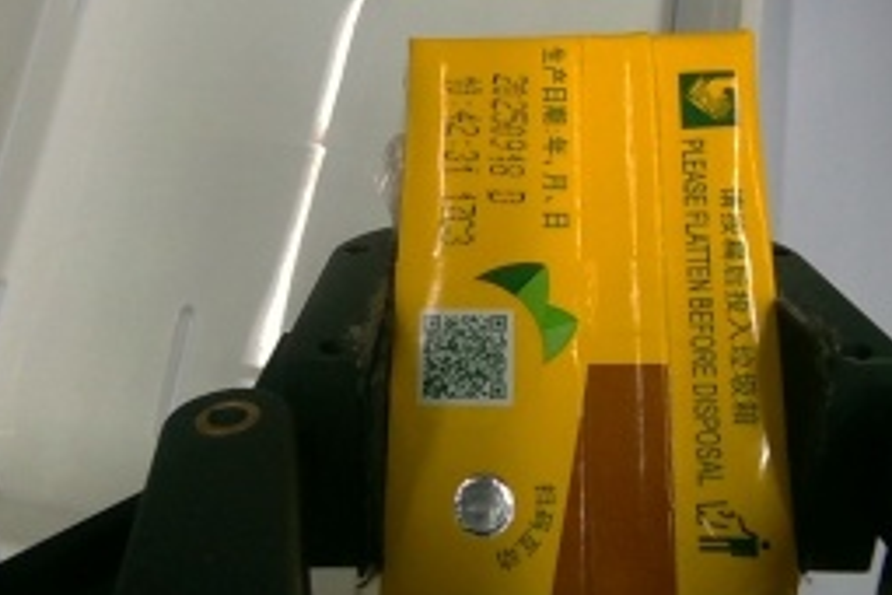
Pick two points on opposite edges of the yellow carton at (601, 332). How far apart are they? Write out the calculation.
Actual span: about 4.1 cm
Endpoints: (397, 332), (771, 332)
Span in the image = 771 - 397 = 374 px
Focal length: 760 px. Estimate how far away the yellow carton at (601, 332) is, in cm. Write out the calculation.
Depth = focal length * actual span / span in the image = 760 * 4.1 / 374 = 8.3 cm
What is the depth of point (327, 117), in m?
0.212
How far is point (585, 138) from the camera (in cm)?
8.9
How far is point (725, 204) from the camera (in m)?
0.086
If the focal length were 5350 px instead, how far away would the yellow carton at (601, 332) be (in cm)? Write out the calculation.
Depth = focal length * actual span / span in the image = 5350 * 4.1 / 374 = 58.6 cm
